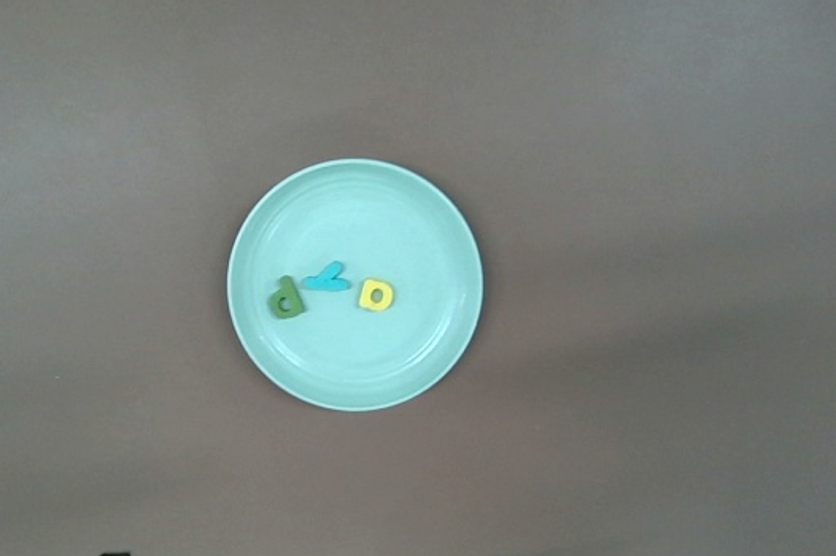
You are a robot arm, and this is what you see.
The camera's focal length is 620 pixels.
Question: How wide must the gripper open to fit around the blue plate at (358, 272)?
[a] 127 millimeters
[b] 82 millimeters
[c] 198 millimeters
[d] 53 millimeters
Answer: c

